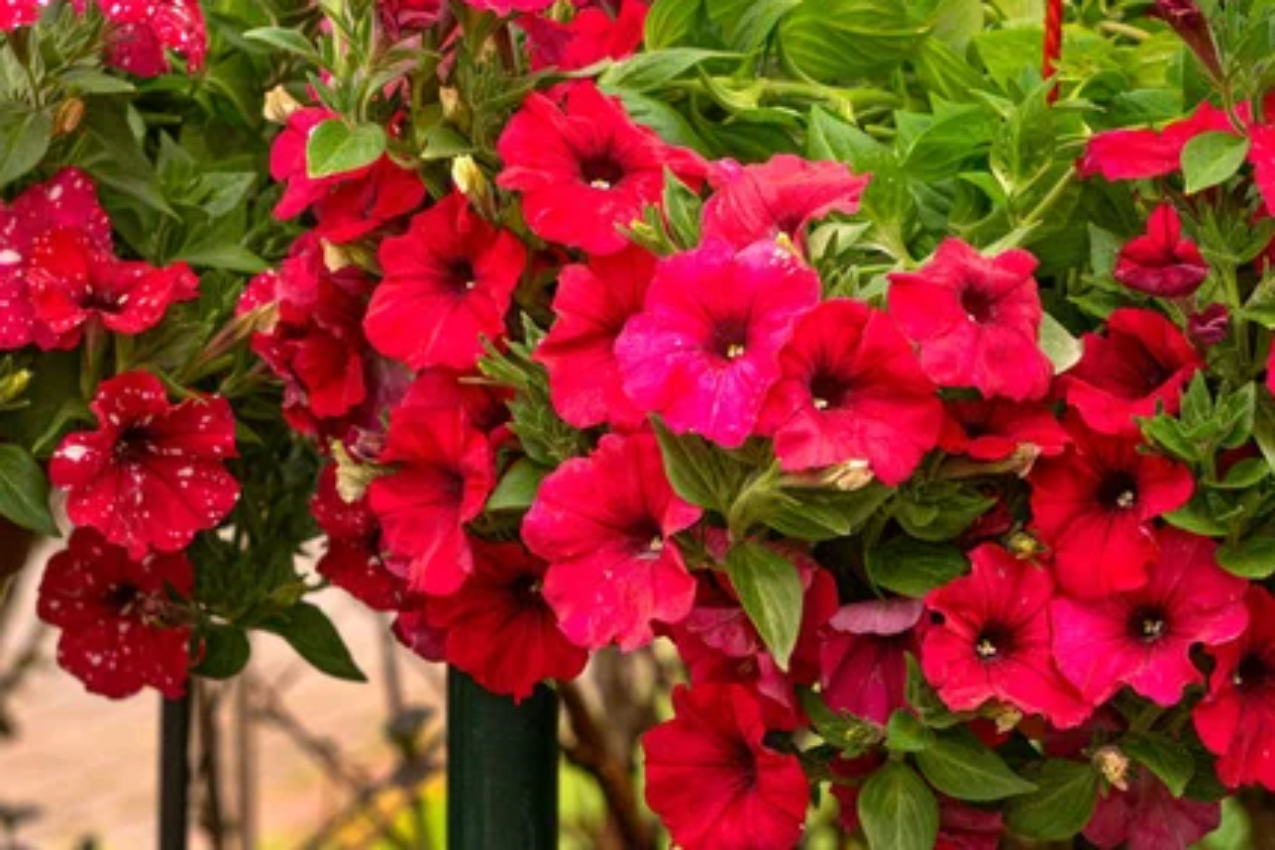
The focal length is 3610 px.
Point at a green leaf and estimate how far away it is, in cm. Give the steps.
Position in the image: (768, 595)
Endpoints: (747, 542), (789, 661)
Size in pixels = sqrt((789 - 747)**2 + (661 - 542)**2) = 126 px
Real size ~ 3.8 cm
Distance from the camera = focal length * real size / size in pixels = 3610 * 3.8 / 126 = 108.9 cm
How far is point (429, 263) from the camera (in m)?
1.164
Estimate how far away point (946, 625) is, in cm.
111.1
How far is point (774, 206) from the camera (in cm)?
110.4
